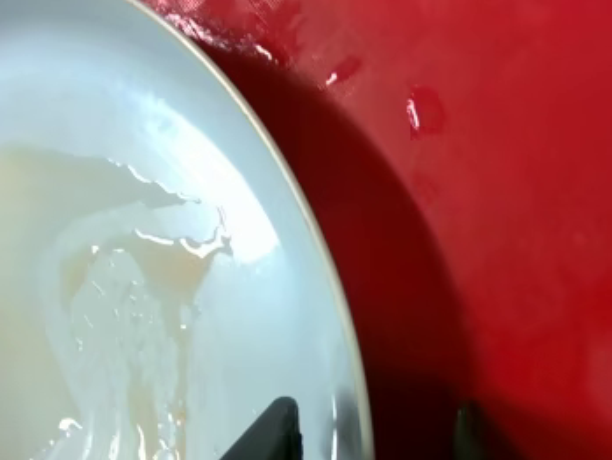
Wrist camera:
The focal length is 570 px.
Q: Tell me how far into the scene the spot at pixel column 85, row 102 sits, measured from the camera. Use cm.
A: ~12.6 cm
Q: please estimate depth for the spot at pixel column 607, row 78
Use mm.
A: ~87 mm
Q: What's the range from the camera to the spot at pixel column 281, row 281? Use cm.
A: ~10.8 cm
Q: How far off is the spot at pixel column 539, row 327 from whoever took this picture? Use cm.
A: ~9.2 cm
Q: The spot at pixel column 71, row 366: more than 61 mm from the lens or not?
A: yes
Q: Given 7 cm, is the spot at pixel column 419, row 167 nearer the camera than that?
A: no
